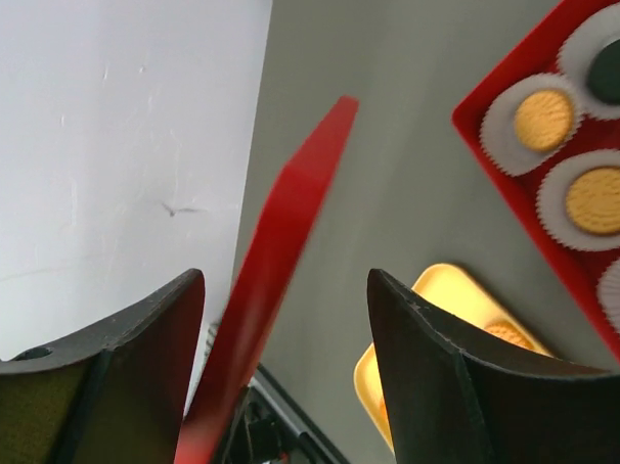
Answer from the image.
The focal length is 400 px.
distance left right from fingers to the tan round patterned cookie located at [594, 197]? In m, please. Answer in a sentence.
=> Relative to the jaws, the side-to-side position of the tan round patterned cookie located at [594, 197] is 0.229 m right.
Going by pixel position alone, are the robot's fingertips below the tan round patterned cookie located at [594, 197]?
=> Yes.
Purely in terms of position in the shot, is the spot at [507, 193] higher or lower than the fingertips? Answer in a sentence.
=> The spot at [507, 193] is higher in the shot.
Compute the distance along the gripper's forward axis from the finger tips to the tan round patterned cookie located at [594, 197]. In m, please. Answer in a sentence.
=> Along the gripper's pointing direction, the tan round patterned cookie located at [594, 197] lies ahead of the fingertips by 0.125 m.
